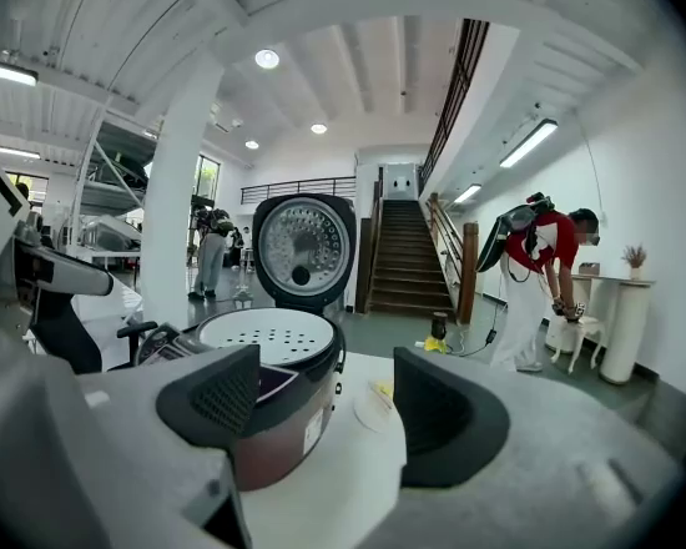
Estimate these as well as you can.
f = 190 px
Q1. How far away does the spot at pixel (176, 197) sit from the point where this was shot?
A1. 0.874 m.

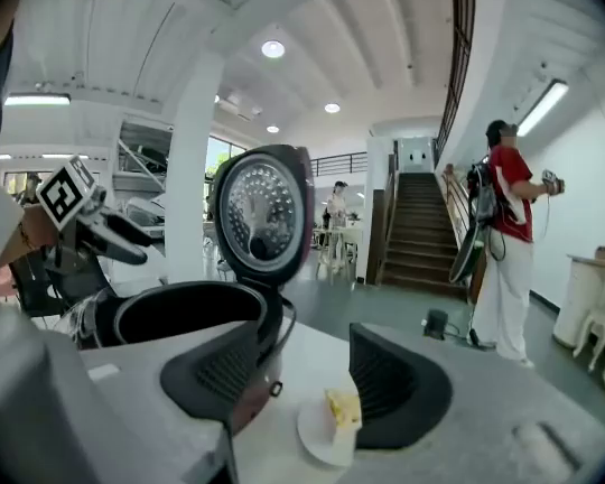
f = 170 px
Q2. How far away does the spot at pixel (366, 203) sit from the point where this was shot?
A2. 2.183 m.

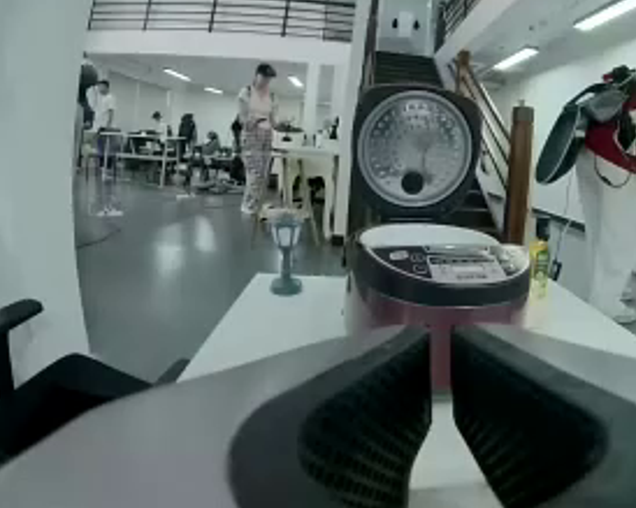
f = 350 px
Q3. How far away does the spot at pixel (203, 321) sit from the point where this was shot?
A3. 1.895 m.

